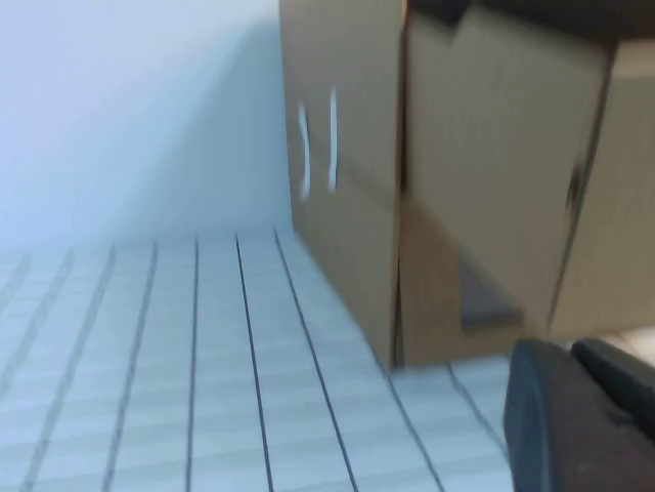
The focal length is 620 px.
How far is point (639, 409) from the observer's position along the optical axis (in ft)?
0.293

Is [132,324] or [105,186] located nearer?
[132,324]

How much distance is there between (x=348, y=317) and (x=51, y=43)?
0.409m

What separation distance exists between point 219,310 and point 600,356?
0.485 meters

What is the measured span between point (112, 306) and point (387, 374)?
27.8 cm

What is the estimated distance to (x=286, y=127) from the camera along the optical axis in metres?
0.710

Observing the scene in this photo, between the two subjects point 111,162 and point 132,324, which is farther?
point 111,162

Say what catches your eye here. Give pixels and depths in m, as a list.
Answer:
- pale wall (124, 103): 0.671 m

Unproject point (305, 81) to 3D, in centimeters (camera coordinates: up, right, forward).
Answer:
(16.2, -1.5, 58.2)

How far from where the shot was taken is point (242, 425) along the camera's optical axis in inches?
16.33

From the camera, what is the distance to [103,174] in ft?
2.294

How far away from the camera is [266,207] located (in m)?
0.757

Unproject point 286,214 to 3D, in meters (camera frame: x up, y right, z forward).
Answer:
(0.049, -0.044, 0.766)

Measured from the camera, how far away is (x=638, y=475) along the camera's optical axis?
7.3cm

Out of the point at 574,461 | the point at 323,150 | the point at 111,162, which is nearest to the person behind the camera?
the point at 574,461

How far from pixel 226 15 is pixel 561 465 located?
656 mm

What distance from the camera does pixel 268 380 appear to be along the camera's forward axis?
1.513ft

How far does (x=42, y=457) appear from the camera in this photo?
1.294 ft
